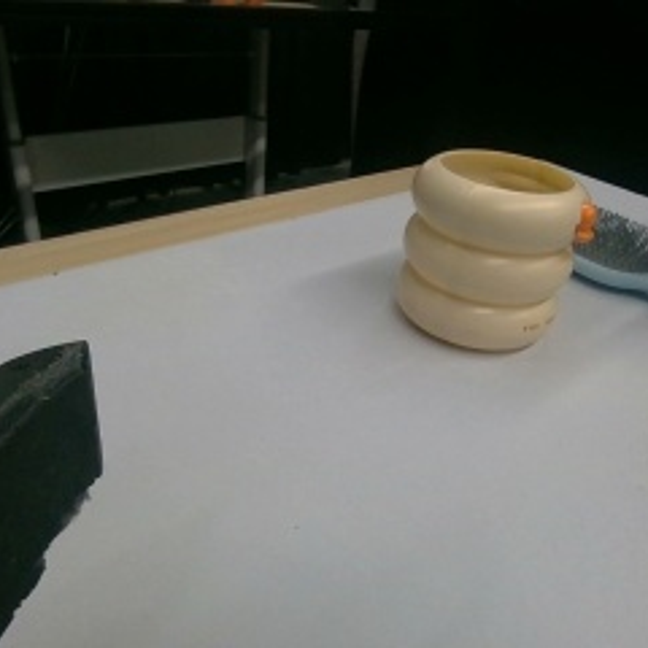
Confirm or deny: the cream ribbed cup is wider than 0.06 m.
[A] No
[B] Yes
B
Please compare the cream ribbed cup and the brush and say which is nearer to the camera.
[A] the cream ribbed cup
[B] the brush
A
